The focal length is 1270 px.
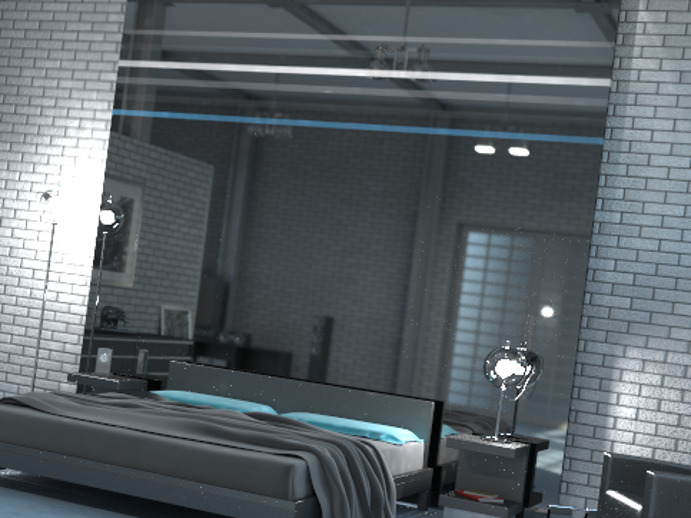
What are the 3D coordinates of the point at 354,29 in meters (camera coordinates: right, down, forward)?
(0.05, -1.50, 8.37)

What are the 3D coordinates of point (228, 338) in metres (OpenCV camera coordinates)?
(-0.79, 0.53, 8.50)

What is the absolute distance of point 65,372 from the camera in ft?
29.8

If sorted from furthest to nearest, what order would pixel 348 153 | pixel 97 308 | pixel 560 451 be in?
pixel 97 308
pixel 348 153
pixel 560 451

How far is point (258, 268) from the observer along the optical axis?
27.8ft

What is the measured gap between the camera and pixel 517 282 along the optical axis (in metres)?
7.89

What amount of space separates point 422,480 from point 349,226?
67.1 inches

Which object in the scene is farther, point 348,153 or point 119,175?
point 119,175

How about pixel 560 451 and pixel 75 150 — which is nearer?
pixel 560 451

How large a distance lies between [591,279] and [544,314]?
0.36 meters

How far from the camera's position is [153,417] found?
6.51m

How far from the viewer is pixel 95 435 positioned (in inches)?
243

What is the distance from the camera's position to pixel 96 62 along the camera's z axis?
9202 millimetres

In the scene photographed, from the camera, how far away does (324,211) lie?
27.4 ft

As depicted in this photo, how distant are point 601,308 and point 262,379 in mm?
2156

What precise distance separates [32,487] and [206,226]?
2.57 metres

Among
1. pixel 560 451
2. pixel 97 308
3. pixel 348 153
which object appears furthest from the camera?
pixel 97 308

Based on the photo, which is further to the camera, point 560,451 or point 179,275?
point 179,275

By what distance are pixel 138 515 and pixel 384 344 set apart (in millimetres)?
2393

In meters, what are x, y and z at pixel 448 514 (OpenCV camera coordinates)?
(0.59, 1.48, 7.43)

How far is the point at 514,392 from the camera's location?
7.84m

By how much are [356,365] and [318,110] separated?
5.56 ft

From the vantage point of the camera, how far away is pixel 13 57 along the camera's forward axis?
372 inches
